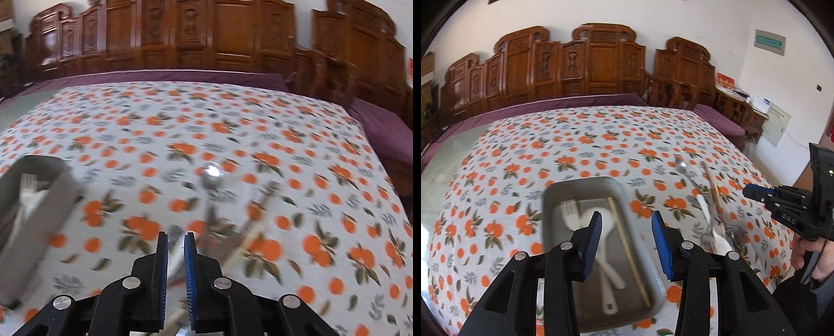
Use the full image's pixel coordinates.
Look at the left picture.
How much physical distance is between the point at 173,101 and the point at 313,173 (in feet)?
1.187

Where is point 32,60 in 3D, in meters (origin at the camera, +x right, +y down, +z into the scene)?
(-1.462, -1.004, 1.337)

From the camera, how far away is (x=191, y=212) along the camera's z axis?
0.865ft

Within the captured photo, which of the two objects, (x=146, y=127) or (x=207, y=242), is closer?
(x=207, y=242)

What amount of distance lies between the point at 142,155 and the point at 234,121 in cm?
20.3

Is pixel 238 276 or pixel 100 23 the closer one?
pixel 238 276

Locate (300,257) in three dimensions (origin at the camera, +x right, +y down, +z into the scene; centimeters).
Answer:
(10.7, 9.6, 21.8)

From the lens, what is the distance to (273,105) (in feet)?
1.721

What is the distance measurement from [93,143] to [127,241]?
23.9 centimetres

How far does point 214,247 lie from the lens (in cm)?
22.6

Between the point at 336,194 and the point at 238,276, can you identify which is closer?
the point at 238,276

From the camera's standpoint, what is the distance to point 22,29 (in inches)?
47.43

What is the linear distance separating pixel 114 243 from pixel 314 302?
226mm

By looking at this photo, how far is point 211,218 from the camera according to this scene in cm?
25.8

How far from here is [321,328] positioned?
0.167 feet

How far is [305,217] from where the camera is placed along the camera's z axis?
0.859 ft

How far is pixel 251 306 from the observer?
0.065m
